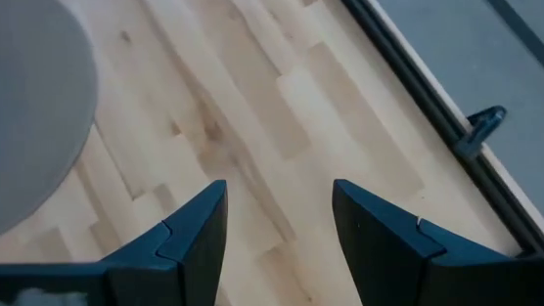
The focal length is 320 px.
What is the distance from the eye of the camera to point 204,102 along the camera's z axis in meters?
0.393

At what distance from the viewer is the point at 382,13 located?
1.383ft

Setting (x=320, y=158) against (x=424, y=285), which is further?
(x=320, y=158)

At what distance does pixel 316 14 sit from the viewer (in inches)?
16.70

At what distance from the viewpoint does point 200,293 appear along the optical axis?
0.072 metres

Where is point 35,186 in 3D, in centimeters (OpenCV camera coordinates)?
(-27.8, 3.9, 36.0)

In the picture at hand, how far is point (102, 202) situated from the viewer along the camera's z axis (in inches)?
14.29

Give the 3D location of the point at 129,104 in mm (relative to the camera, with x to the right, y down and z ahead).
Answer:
(-178, -61, 387)

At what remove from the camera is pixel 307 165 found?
0.385 m

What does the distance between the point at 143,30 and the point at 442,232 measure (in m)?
0.433

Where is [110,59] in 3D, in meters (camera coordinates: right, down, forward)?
(-0.210, -0.122, 0.397)

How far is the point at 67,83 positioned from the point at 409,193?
1.454ft

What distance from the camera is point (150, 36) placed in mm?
405

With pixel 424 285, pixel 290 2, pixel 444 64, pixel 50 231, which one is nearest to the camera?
pixel 424 285

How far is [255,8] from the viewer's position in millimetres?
421

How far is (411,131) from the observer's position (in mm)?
399

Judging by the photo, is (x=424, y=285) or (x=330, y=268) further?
(x=330, y=268)

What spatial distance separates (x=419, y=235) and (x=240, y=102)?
1.127 feet

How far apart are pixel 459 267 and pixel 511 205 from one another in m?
0.407

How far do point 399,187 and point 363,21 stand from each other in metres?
0.216

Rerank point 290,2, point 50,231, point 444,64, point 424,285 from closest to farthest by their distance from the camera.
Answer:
1. point 424,285
2. point 50,231
3. point 290,2
4. point 444,64

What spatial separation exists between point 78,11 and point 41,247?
0.305m

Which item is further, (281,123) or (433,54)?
(433,54)
